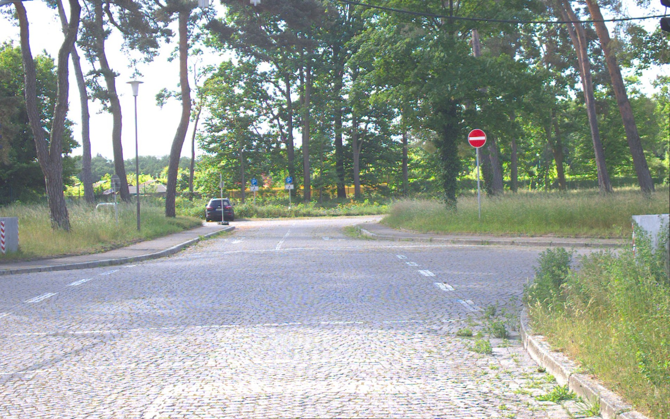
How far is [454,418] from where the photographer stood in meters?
8.12

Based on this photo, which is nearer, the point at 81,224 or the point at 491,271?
the point at 491,271

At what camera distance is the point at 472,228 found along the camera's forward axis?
3851cm

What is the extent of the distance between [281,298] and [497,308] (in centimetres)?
340

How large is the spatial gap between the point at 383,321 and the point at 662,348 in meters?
5.45

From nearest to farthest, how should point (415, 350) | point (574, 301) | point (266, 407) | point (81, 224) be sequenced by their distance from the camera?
point (266, 407) < point (415, 350) < point (574, 301) < point (81, 224)

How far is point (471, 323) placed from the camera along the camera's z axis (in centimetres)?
1359

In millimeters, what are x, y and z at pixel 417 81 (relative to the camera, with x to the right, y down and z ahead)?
(3188, -4642, 45027)

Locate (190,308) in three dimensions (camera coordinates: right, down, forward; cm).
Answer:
(-188, 136, 1579)

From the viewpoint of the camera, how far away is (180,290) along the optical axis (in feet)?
62.0

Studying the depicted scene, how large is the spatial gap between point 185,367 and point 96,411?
2.11 metres

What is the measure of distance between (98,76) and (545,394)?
42618 mm

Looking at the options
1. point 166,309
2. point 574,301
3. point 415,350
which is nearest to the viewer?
point 415,350

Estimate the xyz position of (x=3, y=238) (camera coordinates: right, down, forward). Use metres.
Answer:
(-7.99, 0.79, 29.04)

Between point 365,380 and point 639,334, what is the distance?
7.32 ft

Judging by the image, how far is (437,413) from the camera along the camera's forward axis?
8.21 meters

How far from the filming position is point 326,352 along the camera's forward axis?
11.3 meters

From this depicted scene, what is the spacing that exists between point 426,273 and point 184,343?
9.35 metres

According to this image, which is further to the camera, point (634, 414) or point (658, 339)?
point (658, 339)

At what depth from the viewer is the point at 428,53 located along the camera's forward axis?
42.2m

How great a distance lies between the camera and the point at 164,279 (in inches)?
843

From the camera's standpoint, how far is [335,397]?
8891 millimetres

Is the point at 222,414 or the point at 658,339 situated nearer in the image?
the point at 222,414
